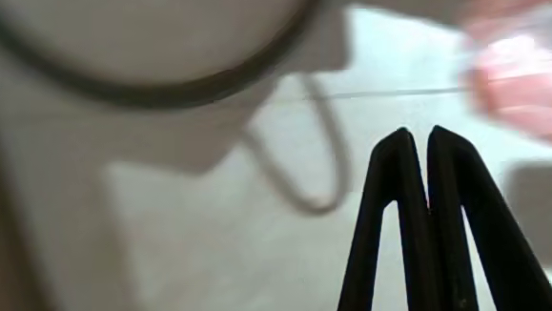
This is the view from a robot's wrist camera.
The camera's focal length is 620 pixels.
What's the distance from my viewpoint to the point at (238, 264)? (in centimeters) A rough figure will do. Return JSON.
Answer: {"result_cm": 48}
Now find how far the point at (298, 182) is from the point at (495, 135). (in centimeters) A rough figure will do. Return JSON.
Answer: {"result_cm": 14}
In this picture, how far from the camera is the point at (287, 99)? (in centimeters) A rough figure will do. Return JSON.
Answer: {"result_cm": 42}
Find the distance between the point at (495, 135) and the camera. (in centimeters) A rough figure will do. Return JSON.
Answer: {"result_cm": 40}
